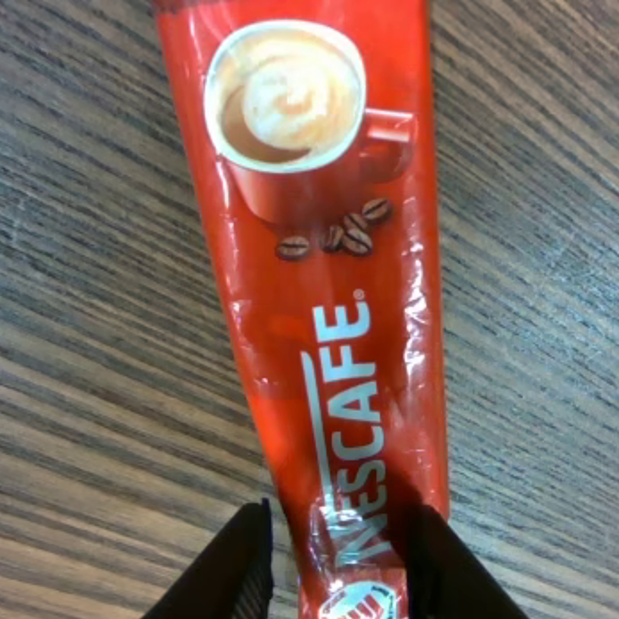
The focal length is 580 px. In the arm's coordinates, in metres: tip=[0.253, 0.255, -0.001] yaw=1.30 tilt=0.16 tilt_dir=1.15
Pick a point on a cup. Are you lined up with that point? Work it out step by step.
Cup: pixel (302, 193)
Where the gripper would land: (337, 531)
Error right in the picture ≈ -0.004 m
Error up in the picture ≈ 0.056 m
Picture right, in the arm's axes = (cos(yaw), sin(yaw)) = (cos(1.30), sin(1.30)) = (0.267, 0.964)
Picture up, in the arm's axes = (-sin(yaw), cos(yaw)) = (-0.964, 0.267)
Move = error right * picture right + error up * picture up = -0.004 * (0.267, 0.964) + 0.056 * (-0.964, 0.267) = (-0.055, 0.011) m
New position = tip + move = (0.253, 0.255) + (-0.055, 0.011) = (0.198, 0.266) m
Length of the move = sqrt((-0.055)^2 + 0.011^2) = 0.056 m
Lined up (within 0.02 m)? 0.056 >= 0.02, so no
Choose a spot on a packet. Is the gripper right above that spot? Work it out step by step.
Packet: pixel (298, 74)
Where the gripper would land: (337, 531)
Error right in the picture ≈ -0.005 m
Error up in the picture ≈ 0.069 m
Picture right, in the arm's axes = (cos(yaw), sin(yaw)) = (cos(1.30), sin(1.30)) = (0.267, 0.964)
Picture up, in the arm's axes = (-sin(yaw), cos(yaw)) = (-0.964, 0.267)
Move = error right * picture right + error up * picture up = -0.005 * (0.267, 0.964) + 0.069 * (-0.964, 0.267) = (-0.068, 0.014) m
New position = tip + move = (0.253, 0.255) + (-0.068, 0.014) = (0.185, 0.269) m
Length of the move = sqrt((-0.068)^2 + 0.014^2) = 0.069 m
Lined up (within 0.02 m)? 0.069 >= 0.02, so no
